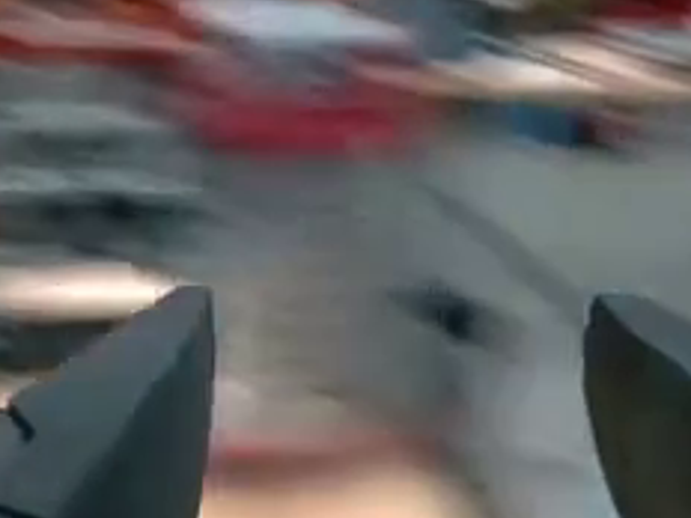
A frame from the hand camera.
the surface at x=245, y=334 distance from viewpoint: 54.4 centimetres
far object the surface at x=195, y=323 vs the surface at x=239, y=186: The surface at x=239, y=186
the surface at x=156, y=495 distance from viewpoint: 8.2 centimetres
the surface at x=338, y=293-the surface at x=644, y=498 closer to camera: The surface at x=644, y=498
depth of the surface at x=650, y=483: 9.3 centimetres
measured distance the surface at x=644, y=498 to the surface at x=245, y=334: 45.8 centimetres
